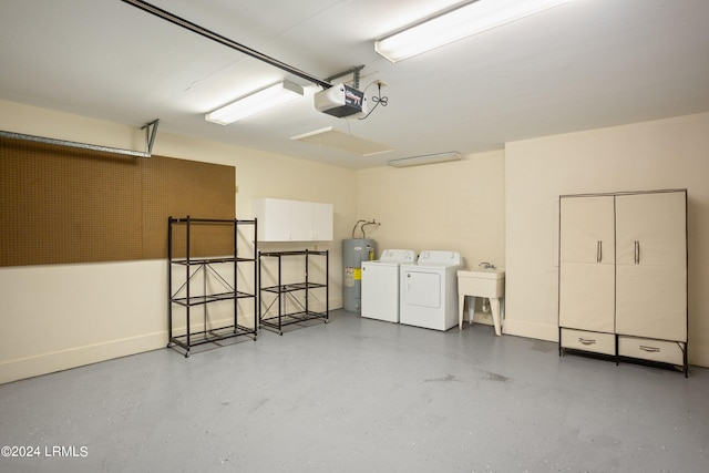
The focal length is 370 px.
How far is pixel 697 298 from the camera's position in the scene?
366cm

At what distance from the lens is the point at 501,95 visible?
3092 mm

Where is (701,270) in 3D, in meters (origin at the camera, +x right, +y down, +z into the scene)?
(3.44, 0.34, 3.64)

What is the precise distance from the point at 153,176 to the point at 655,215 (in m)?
5.24

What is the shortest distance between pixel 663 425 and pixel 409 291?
3084 millimetres

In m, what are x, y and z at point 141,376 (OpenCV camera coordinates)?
(-1.96, 1.28, 3.38)

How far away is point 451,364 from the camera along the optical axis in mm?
3678

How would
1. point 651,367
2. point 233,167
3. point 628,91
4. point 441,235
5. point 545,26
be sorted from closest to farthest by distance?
1. point 545,26
2. point 628,91
3. point 651,367
4. point 233,167
5. point 441,235

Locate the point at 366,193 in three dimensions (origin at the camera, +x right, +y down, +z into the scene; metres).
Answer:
(0.21, -0.79, 6.74)

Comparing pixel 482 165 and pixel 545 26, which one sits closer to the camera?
pixel 545 26

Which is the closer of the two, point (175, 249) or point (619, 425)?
point (619, 425)

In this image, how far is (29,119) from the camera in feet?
11.0

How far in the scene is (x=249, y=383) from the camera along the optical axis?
3189mm

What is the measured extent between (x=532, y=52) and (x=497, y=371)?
273cm

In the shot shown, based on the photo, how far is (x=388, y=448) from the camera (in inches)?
88.4

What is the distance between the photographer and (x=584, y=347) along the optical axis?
3889mm

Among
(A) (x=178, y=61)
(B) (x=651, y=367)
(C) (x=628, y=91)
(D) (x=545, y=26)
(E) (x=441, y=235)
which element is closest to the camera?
(D) (x=545, y=26)

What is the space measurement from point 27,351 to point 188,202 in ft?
6.86

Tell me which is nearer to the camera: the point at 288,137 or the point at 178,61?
the point at 178,61

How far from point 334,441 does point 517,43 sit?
8.87 ft

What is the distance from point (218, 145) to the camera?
4.77 meters

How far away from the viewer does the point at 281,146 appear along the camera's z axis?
500 centimetres

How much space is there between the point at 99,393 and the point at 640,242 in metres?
5.10
